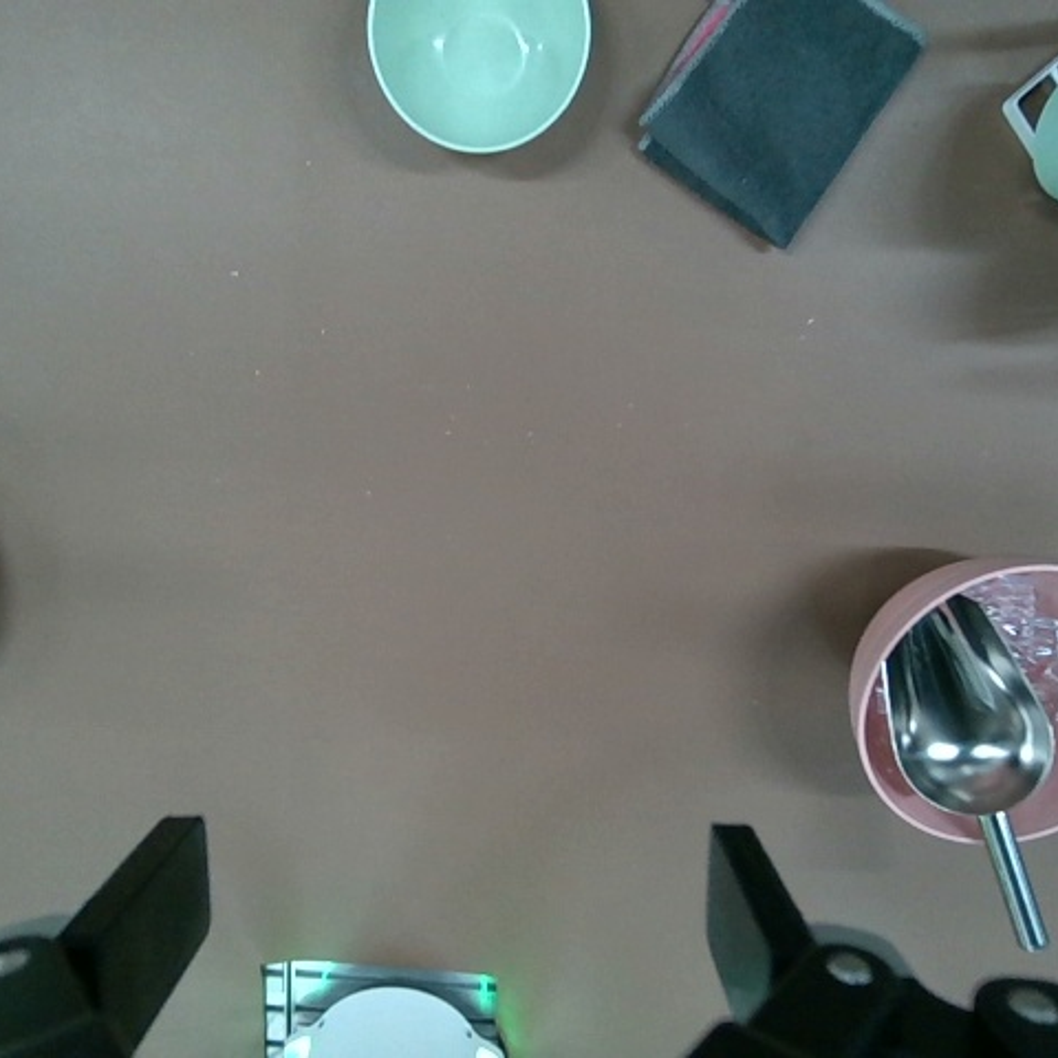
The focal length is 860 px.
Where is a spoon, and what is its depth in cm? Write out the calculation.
Pixel: (973, 737)
Edge pixels: (939, 807), (1053, 739)
Size in the image = sqrt((1053 - 939)**2 + (807 - 739)**2) = 133 px
Real size ~ 8.4 cm
Depth = focal length * real size / size in the image = 860 * 8.4 / 133 = 54.3 cm
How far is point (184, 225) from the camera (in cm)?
53.9
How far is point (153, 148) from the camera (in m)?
0.525
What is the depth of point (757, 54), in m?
0.492
